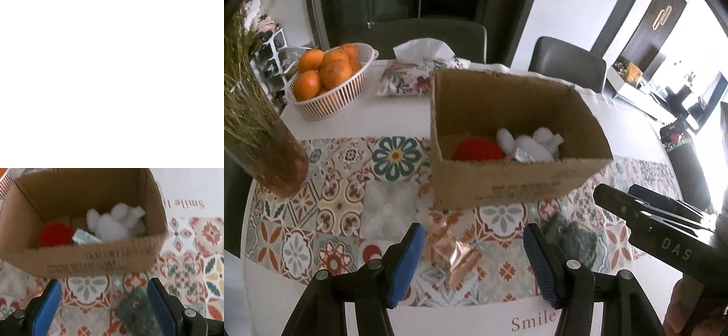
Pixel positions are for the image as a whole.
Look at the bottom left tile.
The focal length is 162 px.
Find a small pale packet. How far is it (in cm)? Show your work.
Position in the image: (86, 238)
Edges: (72, 235), (101, 240)
Apparent span = √((101 - 72)² + (240 - 235)²) = 29 px
Actual span ≈ 4.3 cm
Distance = focal length × actual span / apparent span = 162 × 4.3 / 29 = 24.0 cm
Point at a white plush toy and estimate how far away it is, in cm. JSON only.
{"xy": [117, 222], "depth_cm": 27.0}
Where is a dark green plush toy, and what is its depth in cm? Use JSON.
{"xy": [140, 318], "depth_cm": 22.9}
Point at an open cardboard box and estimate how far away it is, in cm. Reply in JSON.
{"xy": [101, 260], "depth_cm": 21.0}
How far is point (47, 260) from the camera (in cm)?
20.5
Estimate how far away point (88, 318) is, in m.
0.270
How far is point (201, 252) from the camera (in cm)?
29.0
